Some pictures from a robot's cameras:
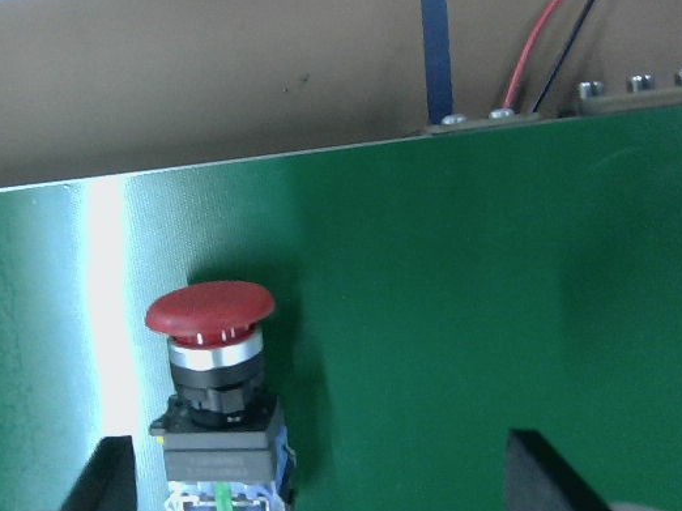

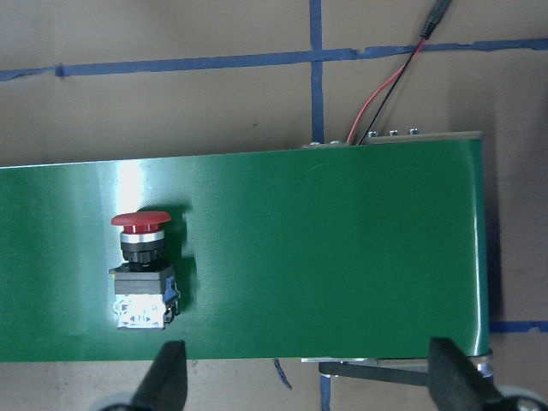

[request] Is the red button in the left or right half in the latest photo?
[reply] Left
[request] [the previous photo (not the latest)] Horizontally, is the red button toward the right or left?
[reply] Left
